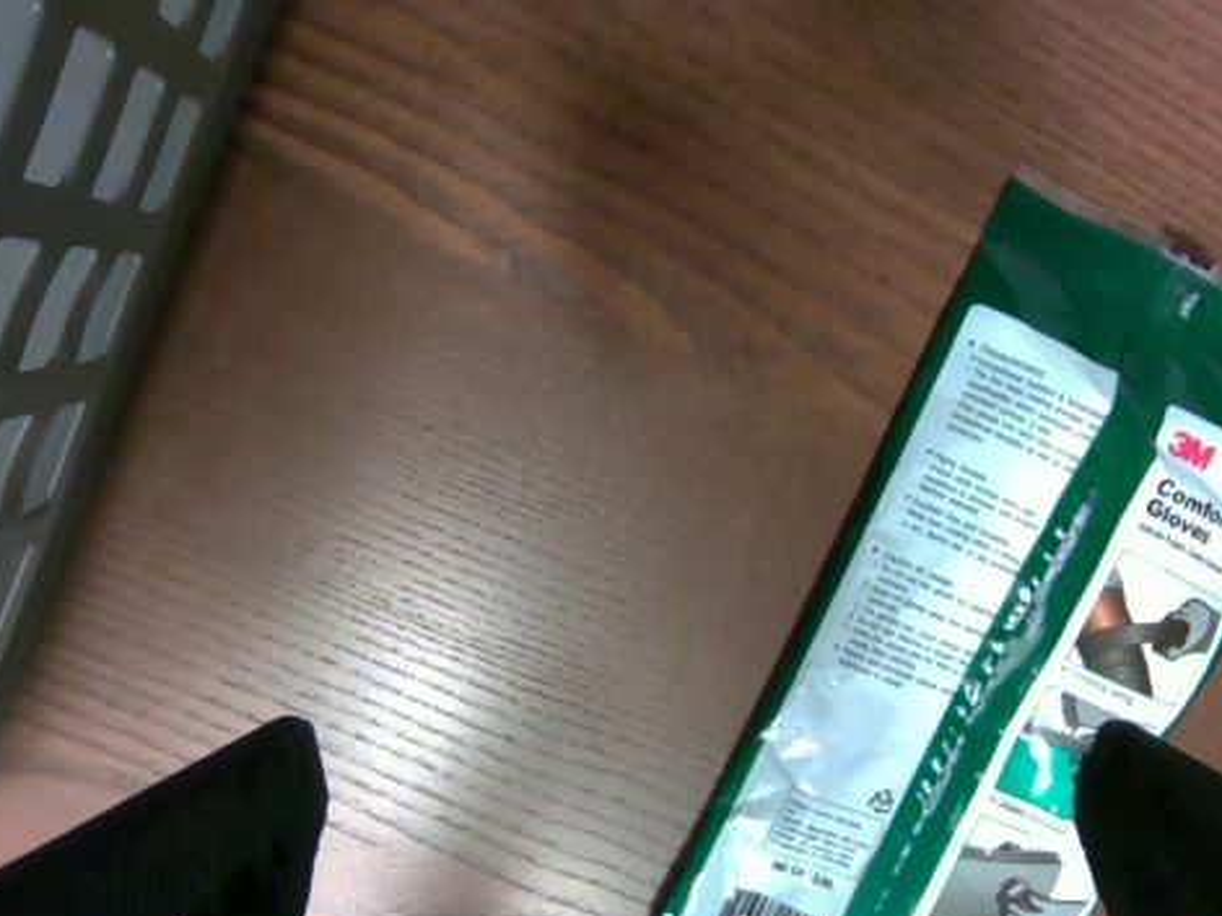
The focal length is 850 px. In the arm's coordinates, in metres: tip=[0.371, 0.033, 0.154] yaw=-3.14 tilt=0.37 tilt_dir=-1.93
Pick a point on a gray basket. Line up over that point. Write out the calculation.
Gray basket: at (45, 105)
Going straight down, the gripper lands at: (616, 522)
Gap right in the image ≈ -0.097 m
Gap up in the image ≈ 0.086 m
Image right, in the arm's axes = (cos(yaw), sin(yaw)) = (cos(-3.14), sin(-3.14)) = (-1.000, -0.002)
Image up, in the arm's axes = (-sin(yaw), cos(yaw)) = (0.002, -1.000)
Move = gap right × image right + gap up × image up = -0.097 × (-1.000, -0.002) + 0.086 × (0.002, -1.000) = (0.097, -0.086) m
Goal = tip + move = (0.371, 0.033) + (0.097, -0.086) = (0.468, -0.053) m
Distance to move = √(0.097² + (-0.086)²) = 0.130 m
Lined up before moving (within 0.02 m)? 0.130 ≥ 0.02, so no
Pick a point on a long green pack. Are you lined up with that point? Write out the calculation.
Long green pack: at (1116, 437)
Going straight down, the gripper lands at: (616, 522)
Gap right in the image ≈ 0.149 m
Gap up in the image ≈ 0.027 m
Image right, in the arm's axes = (cos(yaw), sin(yaw)) = (cos(-3.14), sin(-3.14)) = (-1.000, -0.002)
Image up, in the arm's axes = (-sin(yaw), cos(yaw)) = (0.002, -1.000)
Move = gap right × image right + gap up × image up = 0.149 × (-1.000, -0.002) + 0.027 × (0.002, -1.000) = (-0.149, -0.027) m
Goal = tip + move = (0.371, 0.033) + (-0.149, -0.027) = (0.222, 0.006) m
Distance to move = √((-0.149)² + (-0.027)²) = 0.151 m
Lined up (within 0.02 m)? 0.151 ≥ 0.02, so no
